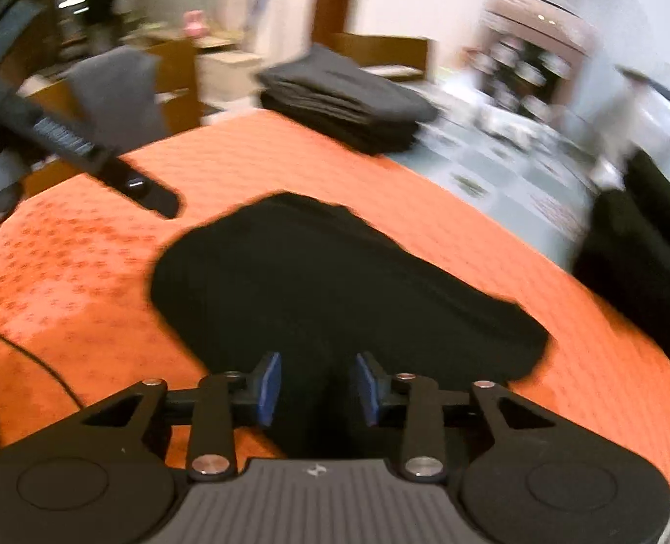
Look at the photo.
* **measured depth of pixel 123,293:** 0.280 metres.
* **deeper of pixel 528,307 and pixel 431,498:** Pixel 528,307.
* **more distant: pixel 390,140 or pixel 555,176:** Pixel 555,176.
* **true distance pixel 365,25 to pixel 390,140:** 0.945 metres.
* **pixel 370,154 vs pixel 365,25 nearer:** Pixel 370,154.
* **distance pixel 431,498 to pixel 123,293:** 0.308 metres.
* **real distance pixel 555,176 to pixel 370,154:** 0.431 metres.
